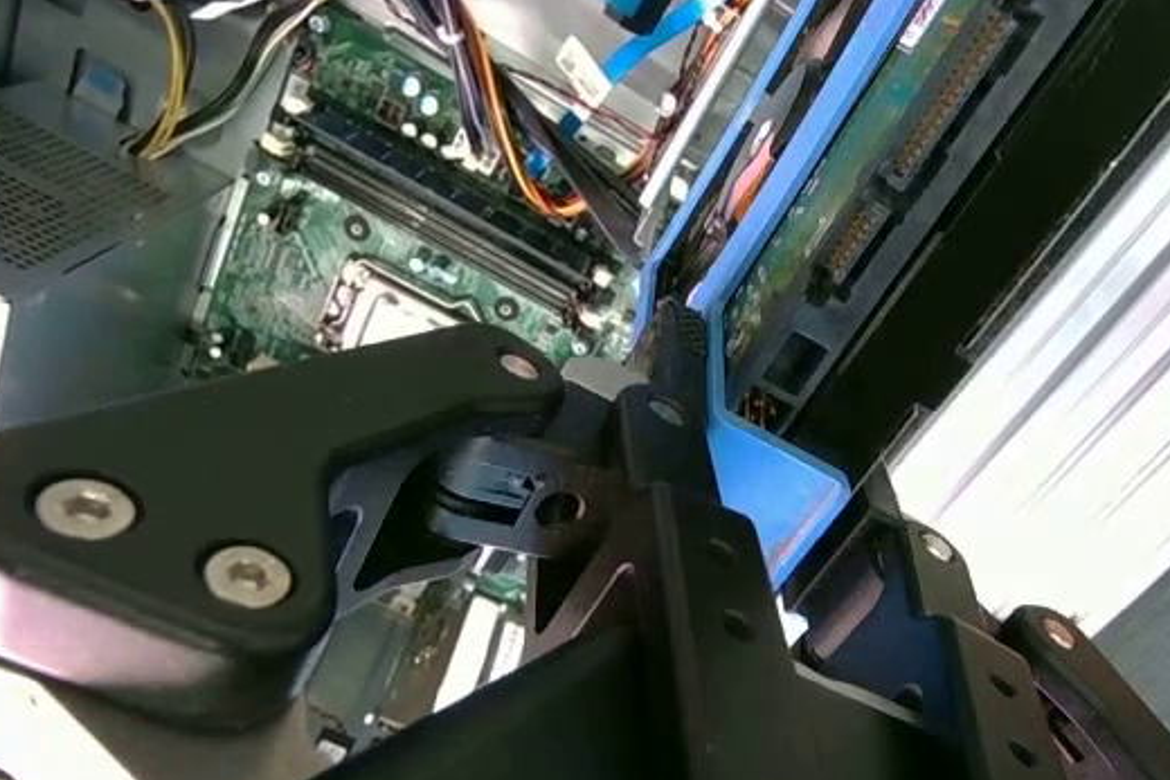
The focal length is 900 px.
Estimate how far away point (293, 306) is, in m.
0.422
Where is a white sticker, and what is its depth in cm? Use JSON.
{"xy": [577, 61], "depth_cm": 32.8}
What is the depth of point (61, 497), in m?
0.067
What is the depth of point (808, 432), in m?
0.145
